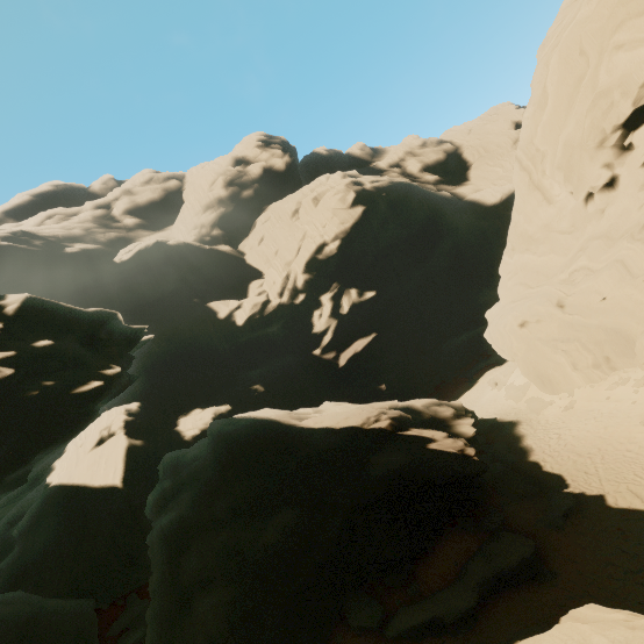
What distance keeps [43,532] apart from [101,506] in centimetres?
471

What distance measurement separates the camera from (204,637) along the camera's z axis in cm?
1499

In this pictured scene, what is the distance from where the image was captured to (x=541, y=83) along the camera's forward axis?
2529cm

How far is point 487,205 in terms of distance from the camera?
70.6 metres

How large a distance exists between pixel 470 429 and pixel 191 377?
123 ft

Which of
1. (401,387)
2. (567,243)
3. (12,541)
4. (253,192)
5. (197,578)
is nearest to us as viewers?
(197,578)

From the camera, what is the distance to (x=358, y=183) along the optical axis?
62263mm

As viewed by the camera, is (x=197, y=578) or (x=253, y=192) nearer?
(x=197, y=578)

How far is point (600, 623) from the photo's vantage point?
6597mm

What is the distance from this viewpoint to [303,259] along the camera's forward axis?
182 feet

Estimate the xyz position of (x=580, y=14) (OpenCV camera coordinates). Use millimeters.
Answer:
(15155, -18028, 21074)

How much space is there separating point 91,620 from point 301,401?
28.3 metres

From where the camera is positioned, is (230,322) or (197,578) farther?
(230,322)

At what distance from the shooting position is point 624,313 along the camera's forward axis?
21.5 m

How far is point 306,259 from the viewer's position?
55508mm

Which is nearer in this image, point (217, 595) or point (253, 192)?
point (217, 595)

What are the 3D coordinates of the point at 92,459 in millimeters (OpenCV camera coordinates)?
(-22356, 13373, 37047)

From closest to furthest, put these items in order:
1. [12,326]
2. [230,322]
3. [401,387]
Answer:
1. [12,326]
2. [401,387]
3. [230,322]

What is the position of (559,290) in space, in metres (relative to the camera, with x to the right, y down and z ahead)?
(16.81, -2.29, 25.91)

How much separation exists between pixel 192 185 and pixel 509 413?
2922 inches

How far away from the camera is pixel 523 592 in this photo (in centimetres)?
1332

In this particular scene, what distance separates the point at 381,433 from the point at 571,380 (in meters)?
14.4

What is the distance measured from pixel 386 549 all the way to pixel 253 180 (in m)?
73.0
